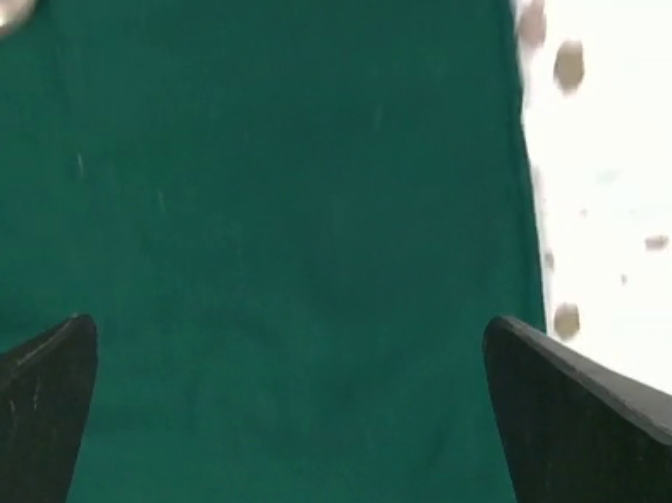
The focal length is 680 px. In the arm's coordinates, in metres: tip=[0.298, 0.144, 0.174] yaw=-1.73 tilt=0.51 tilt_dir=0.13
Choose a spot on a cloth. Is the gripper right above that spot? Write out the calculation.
Cloth: at (241, 150)
Going straight down, the gripper lands at: (350, 155)
Error right in the picture ≈ -0.049 m
Error up in the picture ≈ 0.000 m
Picture right, in the arm's axes = (cos(yaw), sin(yaw)) = (cos(-1.73), sin(-1.73)) = (-0.159, -0.987)
Picture up, in the arm's axes = (-sin(yaw), cos(yaw)) = (0.987, -0.159)
Move = error right × picture right + error up × picture up = -0.049 × (-0.159, -0.987) + 0.000 × (0.987, -0.159) = (0.008, 0.048) m
Target = tip + move = (0.298, 0.144) + (0.008, 0.048) = (0.306, 0.192) m
Distance to move = √(0.008² + 0.048²) = 0.049 m
Lined up (within 0.02 m)? 0.049 ≥ 0.02, so no
